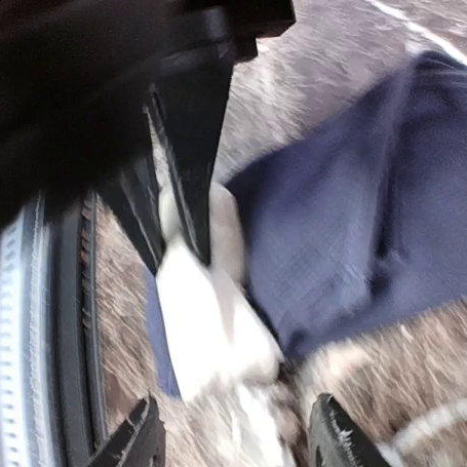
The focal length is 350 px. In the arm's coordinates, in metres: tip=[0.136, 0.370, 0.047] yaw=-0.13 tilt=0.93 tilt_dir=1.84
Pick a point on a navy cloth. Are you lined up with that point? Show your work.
Navy cloth: pixel (430, 190)
Going straight down, the gripper lands at: (281, 413)
Gap right in the image: about 0.067 m
Gap up in the image: about 0.073 m
Image right, in the arm's axes = (cos(yaw), sin(yaw)) = (cos(-0.13), sin(-0.13)) = (0.992, -0.130)
Image up, in the arm's axes = (-sin(yaw), cos(yaw)) = (0.130, 0.992)
Move = gap right * image right + gap up * image up = 0.067 * (0.992, -0.130) + 0.073 * (0.130, 0.992) = (0.076, 0.064) m
Goal = tip + move = (0.136, 0.370) + (0.076, 0.064) = (0.212, 0.434) m
Length of the move = sqrt(0.076^2 + 0.064^2) = 0.099 m
Lined up (within 0.02 m)? 0.099 >= 0.02, so no
